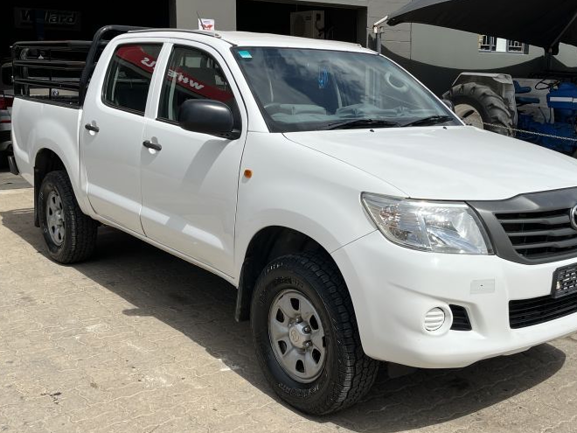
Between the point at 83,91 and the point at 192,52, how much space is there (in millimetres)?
1457

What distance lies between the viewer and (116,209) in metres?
5.11

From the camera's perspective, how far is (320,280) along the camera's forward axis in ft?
10.9

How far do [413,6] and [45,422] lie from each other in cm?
937

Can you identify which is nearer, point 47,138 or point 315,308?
point 315,308

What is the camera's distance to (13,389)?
12.7ft

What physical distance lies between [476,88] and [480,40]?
14.1 ft

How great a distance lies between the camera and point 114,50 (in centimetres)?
543

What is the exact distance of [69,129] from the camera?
5682 millimetres

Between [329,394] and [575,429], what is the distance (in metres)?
1.26

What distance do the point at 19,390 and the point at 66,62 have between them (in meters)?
3.67

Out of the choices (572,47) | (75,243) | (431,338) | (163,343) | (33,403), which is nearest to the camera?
(431,338)

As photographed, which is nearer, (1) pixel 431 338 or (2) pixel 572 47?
(1) pixel 431 338

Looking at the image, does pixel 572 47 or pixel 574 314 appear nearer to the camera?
pixel 574 314

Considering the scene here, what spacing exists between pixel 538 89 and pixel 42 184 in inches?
313

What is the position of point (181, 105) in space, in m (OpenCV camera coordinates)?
(-0.66, -0.68, 4.30)

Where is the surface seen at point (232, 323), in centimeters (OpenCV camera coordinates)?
(-39, 74, 486)

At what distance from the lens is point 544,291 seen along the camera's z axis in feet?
10.6

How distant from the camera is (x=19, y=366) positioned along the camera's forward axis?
4.14 meters

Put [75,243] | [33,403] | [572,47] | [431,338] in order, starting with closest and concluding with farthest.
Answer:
1. [431,338]
2. [33,403]
3. [75,243]
4. [572,47]

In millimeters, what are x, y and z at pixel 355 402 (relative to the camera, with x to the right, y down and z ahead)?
(333, 928, 3456)

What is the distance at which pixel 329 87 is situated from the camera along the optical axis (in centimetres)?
439

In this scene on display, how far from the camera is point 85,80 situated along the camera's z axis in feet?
18.6
